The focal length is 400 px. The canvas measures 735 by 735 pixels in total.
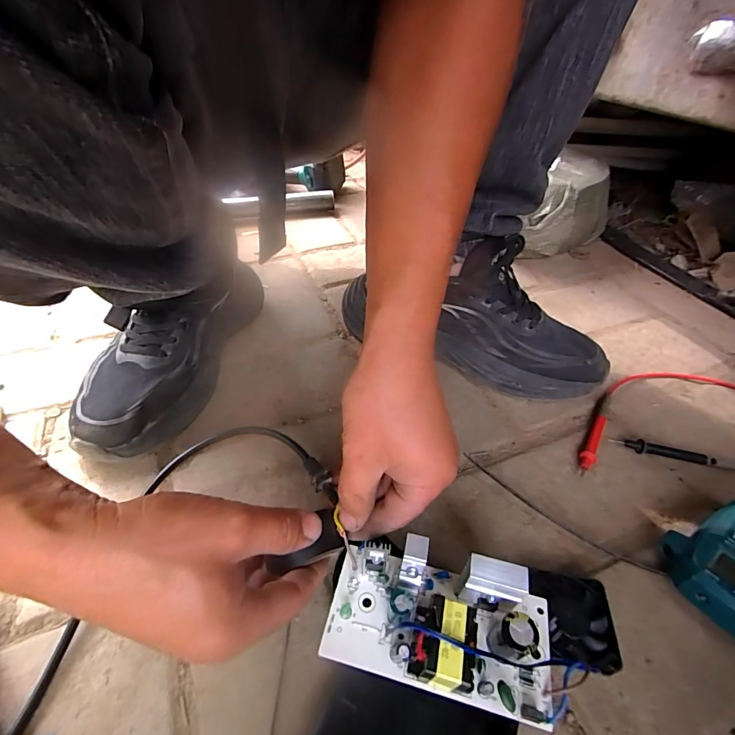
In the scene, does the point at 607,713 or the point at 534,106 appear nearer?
the point at 607,713

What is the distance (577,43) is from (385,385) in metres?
0.265

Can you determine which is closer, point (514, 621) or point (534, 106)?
point (514, 621)

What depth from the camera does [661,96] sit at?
416 millimetres

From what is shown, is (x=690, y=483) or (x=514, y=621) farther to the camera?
(x=690, y=483)

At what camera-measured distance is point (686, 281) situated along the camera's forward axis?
0.561m

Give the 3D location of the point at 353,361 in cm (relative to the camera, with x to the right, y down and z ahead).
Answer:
(-1.5, -0.7, 44.4)

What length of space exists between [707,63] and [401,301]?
0.370 m

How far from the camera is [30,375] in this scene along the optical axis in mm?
432

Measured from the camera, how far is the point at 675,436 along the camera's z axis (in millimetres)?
369

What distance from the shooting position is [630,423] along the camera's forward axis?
0.380m

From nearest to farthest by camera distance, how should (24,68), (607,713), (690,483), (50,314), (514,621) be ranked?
(24,68), (514,621), (607,713), (690,483), (50,314)

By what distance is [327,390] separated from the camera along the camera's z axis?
1.324 feet

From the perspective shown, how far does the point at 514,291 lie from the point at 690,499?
22.0 centimetres

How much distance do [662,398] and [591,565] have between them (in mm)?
217

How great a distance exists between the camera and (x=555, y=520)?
0.305 m

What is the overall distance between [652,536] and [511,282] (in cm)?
23.1

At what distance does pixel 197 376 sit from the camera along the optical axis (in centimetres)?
37.6

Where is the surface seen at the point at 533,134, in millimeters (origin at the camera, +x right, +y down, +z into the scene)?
(119, -167, 287)

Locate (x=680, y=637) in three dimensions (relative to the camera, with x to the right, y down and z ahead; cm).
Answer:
(19.6, 16.9, 25.0)

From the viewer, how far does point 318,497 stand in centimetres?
31.9

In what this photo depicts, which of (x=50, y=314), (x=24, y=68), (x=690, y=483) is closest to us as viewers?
(x=24, y=68)

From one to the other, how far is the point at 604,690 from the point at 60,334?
23.00 inches
